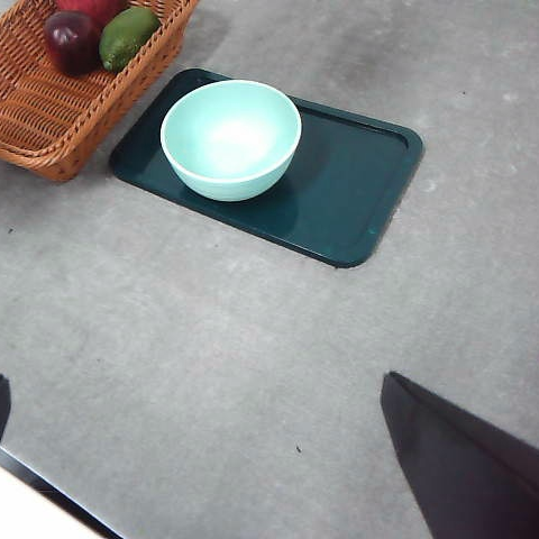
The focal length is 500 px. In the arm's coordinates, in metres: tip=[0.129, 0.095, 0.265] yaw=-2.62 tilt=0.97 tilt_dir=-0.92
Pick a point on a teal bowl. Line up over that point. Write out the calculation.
Teal bowl: at (233, 131)
Where the gripper would land: (263, 527)
Offset right in the image ≈ -0.003 m
Offset up in the image ≈ 0.334 m
Image right, in the arm's axes = (cos(yaw), sin(yaw)) = (cos(-2.62), sin(-2.62)) = (-0.867, -0.498)
Image up, in the arm's axes = (-sin(yaw), cos(yaw)) = (0.498, -0.867)
Move = offset right · image right + offset up · image up = -0.003 · (-0.867, -0.498) + 0.334 · (0.498, -0.867) = (0.169, -0.288) m
New position = tip + move = (0.129, 0.095) + (0.169, -0.288) = (0.298, -0.193) m
Length of the move = √(0.169² + (-0.288)²) = 0.334 m
Lined up already (within 0.02 m)? 0.334 ≥ 0.02, so no
